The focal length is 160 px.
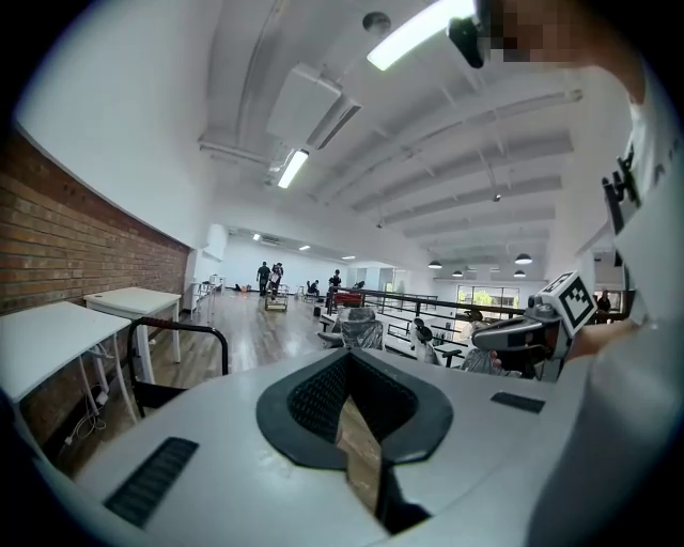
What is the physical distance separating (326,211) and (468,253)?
526.0 cm

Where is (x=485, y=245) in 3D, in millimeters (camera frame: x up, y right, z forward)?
(926, 5095, 4750)

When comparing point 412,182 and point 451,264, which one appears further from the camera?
point 451,264

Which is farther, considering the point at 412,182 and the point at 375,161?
the point at 412,182

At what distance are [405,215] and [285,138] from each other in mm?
4023

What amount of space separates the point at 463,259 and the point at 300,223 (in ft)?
18.582

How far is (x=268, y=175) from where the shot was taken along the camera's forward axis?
109.34 inches

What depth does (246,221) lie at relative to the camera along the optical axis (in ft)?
10.938

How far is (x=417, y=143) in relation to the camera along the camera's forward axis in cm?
204.0

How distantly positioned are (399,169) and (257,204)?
3312mm

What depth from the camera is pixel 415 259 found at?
6.389 metres

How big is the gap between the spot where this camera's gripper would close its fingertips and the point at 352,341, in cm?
180.7

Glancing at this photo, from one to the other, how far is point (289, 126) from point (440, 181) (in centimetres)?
301.0

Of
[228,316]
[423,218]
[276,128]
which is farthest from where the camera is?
[423,218]

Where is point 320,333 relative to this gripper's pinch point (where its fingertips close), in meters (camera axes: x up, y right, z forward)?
(-0.953, -0.409, 2.337)

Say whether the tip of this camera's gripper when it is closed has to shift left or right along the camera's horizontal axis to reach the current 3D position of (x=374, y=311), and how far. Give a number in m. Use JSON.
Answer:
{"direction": "right", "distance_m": 0.363}

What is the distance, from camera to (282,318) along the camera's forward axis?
12.897ft

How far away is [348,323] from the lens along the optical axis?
1867 millimetres

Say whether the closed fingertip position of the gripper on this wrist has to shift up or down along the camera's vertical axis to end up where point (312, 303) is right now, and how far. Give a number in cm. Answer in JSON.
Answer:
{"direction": "down", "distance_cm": 115.0}

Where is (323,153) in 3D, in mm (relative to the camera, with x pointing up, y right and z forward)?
(2145, -403, 2556)

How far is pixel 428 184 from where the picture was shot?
305.7 centimetres

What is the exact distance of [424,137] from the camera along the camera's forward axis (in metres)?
1.882

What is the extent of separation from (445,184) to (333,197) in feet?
9.316

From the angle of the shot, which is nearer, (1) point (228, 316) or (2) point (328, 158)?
(2) point (328, 158)

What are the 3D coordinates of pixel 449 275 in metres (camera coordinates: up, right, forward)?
(-0.161, 3.716, 5.200)

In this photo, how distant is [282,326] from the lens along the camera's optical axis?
3304mm

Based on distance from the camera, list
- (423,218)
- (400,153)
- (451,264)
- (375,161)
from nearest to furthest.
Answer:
(400,153)
(375,161)
(423,218)
(451,264)
